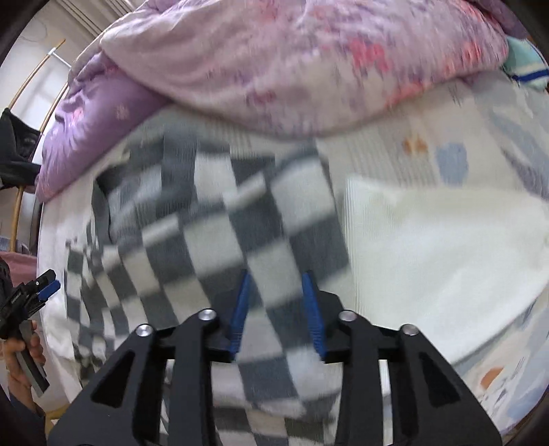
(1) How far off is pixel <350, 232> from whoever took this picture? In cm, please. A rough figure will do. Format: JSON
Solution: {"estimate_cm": 19}
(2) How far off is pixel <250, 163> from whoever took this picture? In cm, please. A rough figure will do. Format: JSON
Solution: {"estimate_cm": 22}
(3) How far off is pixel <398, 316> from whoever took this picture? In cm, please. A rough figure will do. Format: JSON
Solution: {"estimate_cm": 16}
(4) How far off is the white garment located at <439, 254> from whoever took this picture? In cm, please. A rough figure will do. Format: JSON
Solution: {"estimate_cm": 16}
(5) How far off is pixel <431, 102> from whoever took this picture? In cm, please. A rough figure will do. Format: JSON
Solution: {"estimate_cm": 19}
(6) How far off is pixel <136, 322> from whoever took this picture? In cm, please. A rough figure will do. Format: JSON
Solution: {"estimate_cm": 21}
